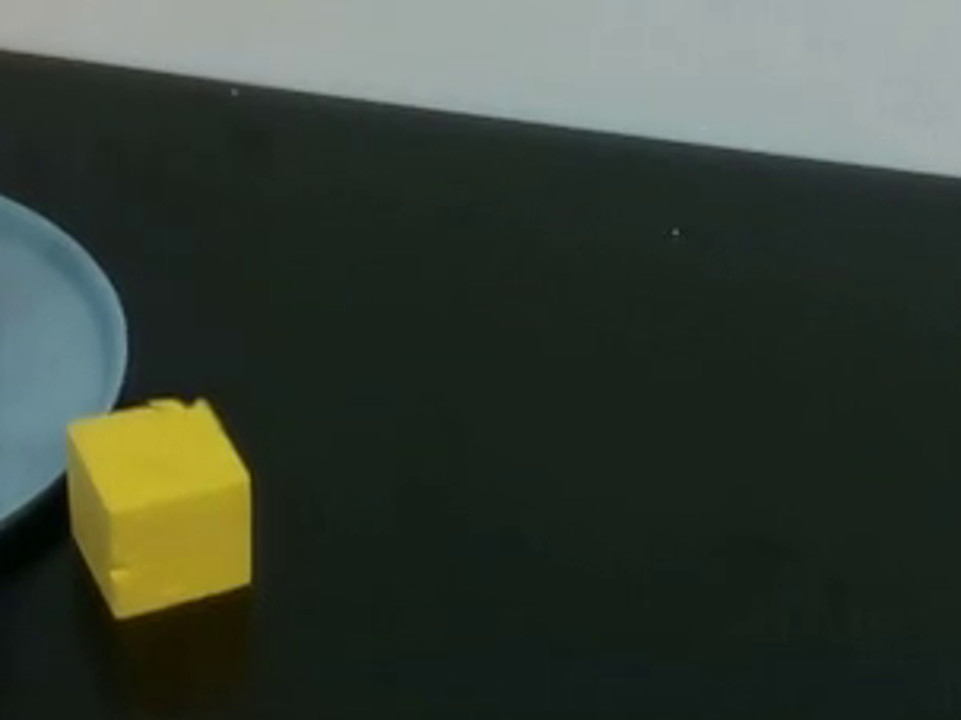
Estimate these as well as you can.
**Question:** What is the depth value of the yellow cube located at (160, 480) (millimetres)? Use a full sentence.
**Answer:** The depth of the yellow cube located at (160, 480) is 337 mm.

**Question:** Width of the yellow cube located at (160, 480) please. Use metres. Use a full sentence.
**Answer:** To grasp the yellow cube located at (160, 480), the gripper must open about 0.034 m.

